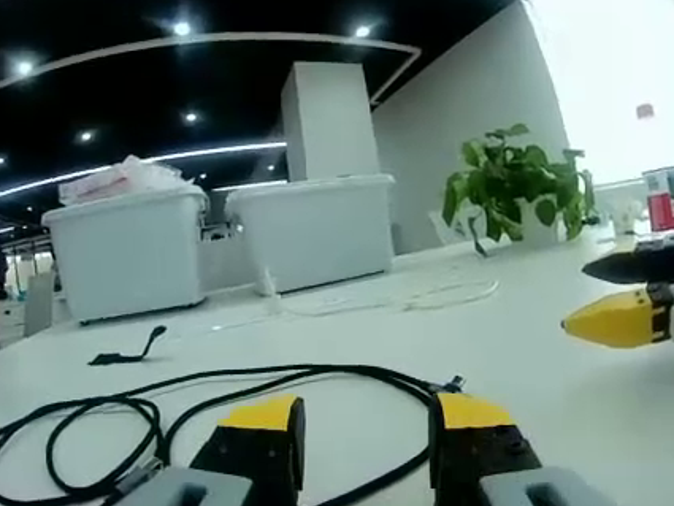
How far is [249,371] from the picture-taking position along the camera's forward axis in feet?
0.884

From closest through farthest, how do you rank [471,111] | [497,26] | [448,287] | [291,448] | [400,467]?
[291,448] → [400,467] → [448,287] → [497,26] → [471,111]

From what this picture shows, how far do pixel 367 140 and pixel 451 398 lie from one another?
10.562ft

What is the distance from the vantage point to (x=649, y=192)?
0.320 metres

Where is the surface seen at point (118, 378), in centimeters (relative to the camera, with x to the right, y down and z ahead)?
(-23.7, 13.6, 28.5)

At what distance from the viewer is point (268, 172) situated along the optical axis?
541.9cm

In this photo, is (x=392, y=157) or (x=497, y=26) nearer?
(x=497, y=26)

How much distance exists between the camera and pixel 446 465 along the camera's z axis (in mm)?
68

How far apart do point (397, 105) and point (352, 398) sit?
168.65 inches

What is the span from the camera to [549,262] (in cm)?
51.6

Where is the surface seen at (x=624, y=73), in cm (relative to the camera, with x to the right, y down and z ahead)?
(181.4, -113.6, 130.4)

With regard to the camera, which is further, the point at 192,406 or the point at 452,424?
the point at 192,406

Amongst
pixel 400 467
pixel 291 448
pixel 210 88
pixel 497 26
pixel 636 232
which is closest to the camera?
pixel 291 448

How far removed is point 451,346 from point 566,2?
2.737m

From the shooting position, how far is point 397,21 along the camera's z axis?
2.593 meters

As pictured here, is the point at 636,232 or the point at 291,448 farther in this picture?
the point at 636,232

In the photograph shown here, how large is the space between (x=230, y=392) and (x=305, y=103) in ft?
9.998

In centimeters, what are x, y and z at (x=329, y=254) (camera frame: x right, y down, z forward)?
(-1.9, 0.4, 78.4)

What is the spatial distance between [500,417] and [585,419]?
0.275 ft

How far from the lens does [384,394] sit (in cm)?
20.9

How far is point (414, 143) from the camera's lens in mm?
3734

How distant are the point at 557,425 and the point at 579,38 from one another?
2.641 meters

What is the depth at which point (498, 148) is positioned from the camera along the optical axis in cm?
78.6
